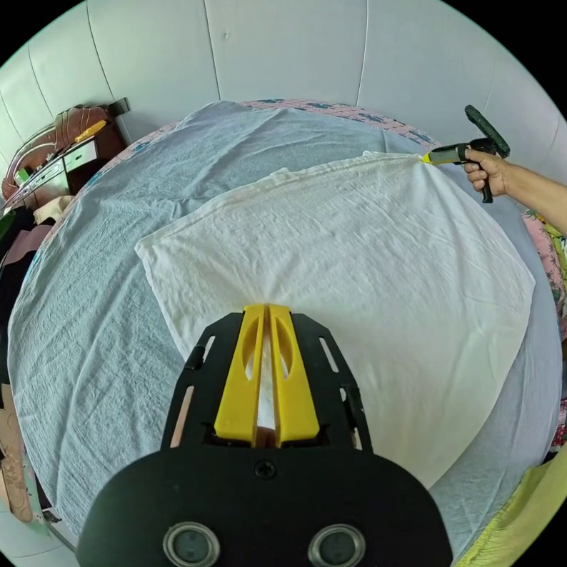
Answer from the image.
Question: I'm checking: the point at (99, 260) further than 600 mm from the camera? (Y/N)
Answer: N

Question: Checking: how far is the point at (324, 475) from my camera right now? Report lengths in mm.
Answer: Depth: 39 mm.

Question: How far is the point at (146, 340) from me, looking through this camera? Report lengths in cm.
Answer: Roughly 21.3 cm.

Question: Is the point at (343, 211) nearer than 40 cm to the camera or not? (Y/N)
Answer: Y

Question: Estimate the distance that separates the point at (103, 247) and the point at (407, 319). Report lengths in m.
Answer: It comes to 0.520 m.

